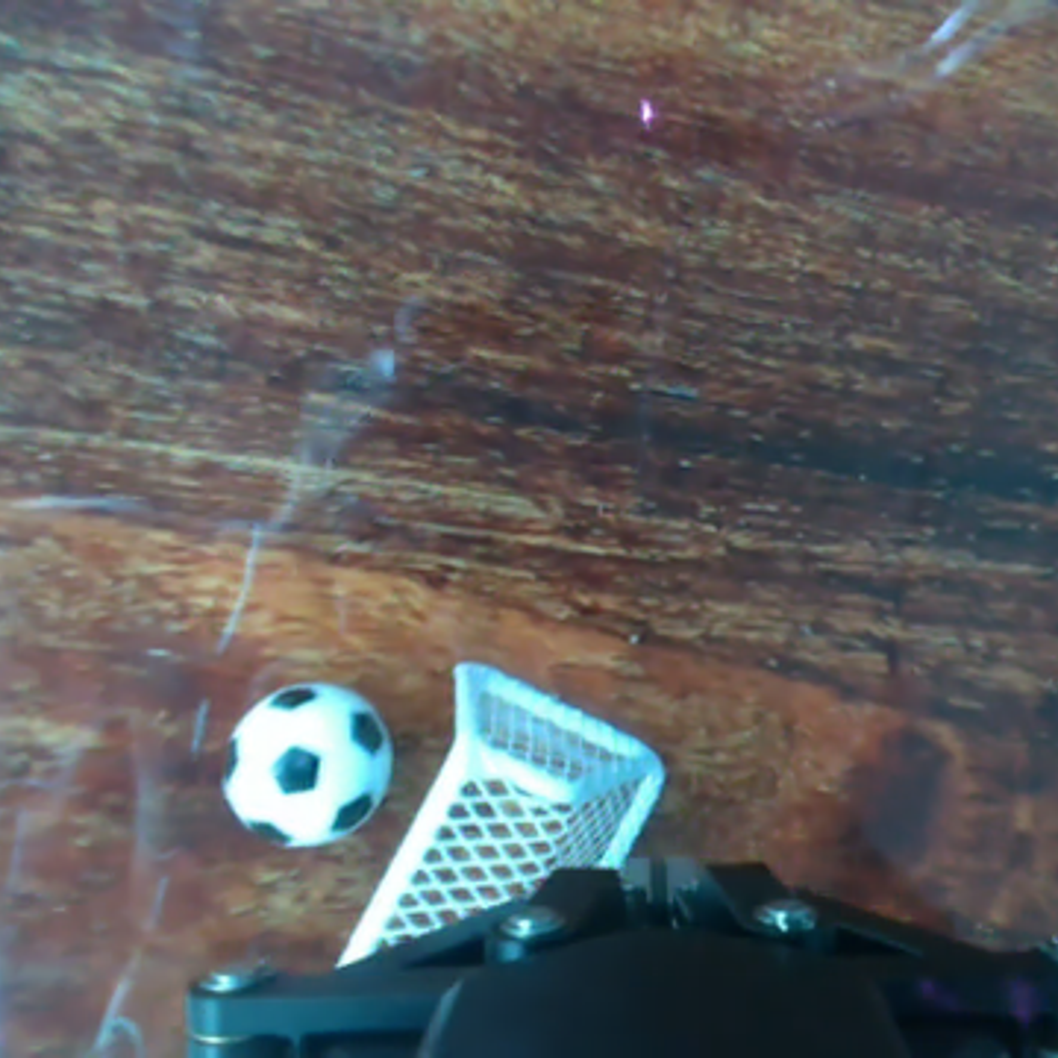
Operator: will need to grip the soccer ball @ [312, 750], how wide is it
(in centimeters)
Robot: About 3.5 cm
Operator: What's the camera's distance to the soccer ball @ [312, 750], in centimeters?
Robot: About 28.8 cm
